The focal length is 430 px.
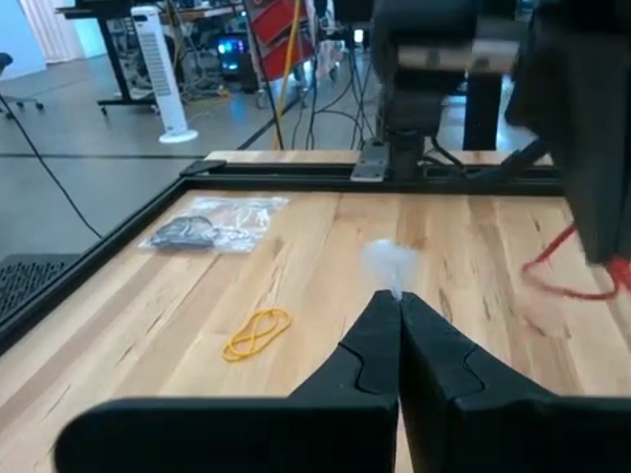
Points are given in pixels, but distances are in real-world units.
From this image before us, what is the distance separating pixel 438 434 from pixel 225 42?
5.21 m

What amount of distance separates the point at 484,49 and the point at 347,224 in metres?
0.43

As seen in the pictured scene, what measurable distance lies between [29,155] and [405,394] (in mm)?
4411

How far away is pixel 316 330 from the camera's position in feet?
1.38

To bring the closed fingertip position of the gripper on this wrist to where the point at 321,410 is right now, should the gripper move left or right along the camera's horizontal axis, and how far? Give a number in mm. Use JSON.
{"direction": "left", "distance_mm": 21}

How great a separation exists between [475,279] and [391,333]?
0.41m

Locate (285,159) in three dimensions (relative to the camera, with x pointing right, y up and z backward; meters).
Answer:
(-0.053, 0.143, -0.805)

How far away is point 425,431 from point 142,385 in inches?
14.54

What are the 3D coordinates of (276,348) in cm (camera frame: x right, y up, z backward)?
(-3.5, -10.6, -40.5)

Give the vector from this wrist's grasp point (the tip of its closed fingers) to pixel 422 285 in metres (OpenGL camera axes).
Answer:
(0.097, -0.034, -0.352)

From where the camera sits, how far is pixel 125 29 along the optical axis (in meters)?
4.18

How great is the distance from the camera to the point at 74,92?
18.113ft

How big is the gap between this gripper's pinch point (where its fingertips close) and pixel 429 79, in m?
0.12

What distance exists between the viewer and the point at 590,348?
1.159 feet

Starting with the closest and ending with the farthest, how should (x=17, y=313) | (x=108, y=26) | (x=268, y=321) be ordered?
(x=268, y=321) → (x=17, y=313) → (x=108, y=26)

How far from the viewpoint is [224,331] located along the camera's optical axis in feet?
1.42

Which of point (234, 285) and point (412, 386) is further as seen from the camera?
point (234, 285)

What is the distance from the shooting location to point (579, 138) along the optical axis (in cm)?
14.4

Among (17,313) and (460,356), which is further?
(17,313)

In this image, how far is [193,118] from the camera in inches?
168.63

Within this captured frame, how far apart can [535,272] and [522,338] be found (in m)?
0.11

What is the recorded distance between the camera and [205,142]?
11.775 feet

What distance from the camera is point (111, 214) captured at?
8.531ft

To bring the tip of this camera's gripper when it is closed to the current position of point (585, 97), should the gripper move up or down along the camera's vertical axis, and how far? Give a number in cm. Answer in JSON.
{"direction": "up", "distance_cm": 6.9}

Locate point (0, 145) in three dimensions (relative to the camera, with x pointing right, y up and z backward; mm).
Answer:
(-2789, 812, -4066)

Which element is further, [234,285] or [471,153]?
[471,153]

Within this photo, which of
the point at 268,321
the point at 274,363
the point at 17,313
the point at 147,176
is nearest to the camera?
the point at 274,363
